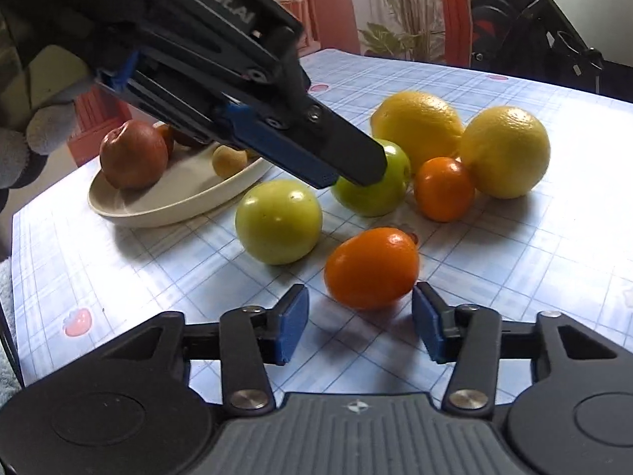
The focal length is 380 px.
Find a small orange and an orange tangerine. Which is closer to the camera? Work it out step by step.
Small orange: pixel (444, 190), depth ≈ 20.0 cm
Orange tangerine: pixel (372, 268), depth ≈ 15.4 cm
Depths: 15.4 < 20.0
Closer: orange tangerine
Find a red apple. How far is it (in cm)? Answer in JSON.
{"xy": [133, 155], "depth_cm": 27.4}
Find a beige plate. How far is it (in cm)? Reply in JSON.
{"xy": [160, 215], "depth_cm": 23.2}
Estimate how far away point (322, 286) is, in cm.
19.0
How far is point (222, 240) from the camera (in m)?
0.234
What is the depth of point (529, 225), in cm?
20.3
